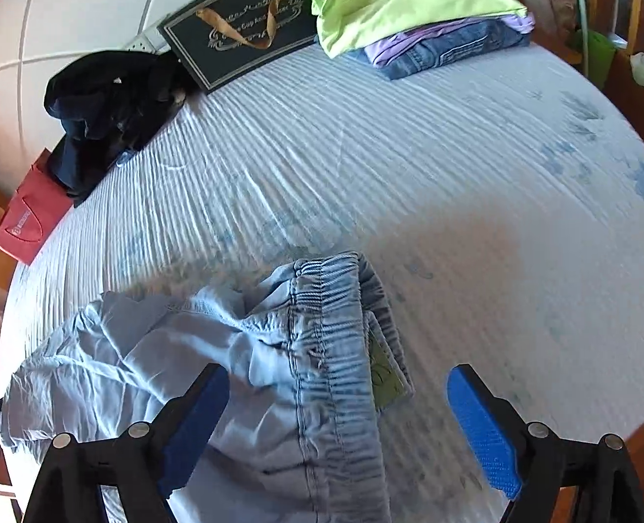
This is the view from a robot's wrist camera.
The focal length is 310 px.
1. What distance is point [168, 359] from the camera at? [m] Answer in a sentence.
In camera coordinates, point [168, 359] has a depth of 0.195 metres.
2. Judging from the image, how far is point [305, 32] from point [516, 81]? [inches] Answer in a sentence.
distance from point [305, 32] to point [516, 81] is roughly 13.6 inches
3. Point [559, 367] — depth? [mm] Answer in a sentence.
Point [559, 367] is at a depth of 144 millimetres.
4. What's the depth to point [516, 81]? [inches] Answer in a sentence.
Point [516, 81] lies at roughly 10.2 inches from the camera.
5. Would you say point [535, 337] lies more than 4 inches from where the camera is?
yep
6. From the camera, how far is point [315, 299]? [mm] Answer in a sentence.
Seen from the camera, point [315, 299] lies at a depth of 168 millimetres.
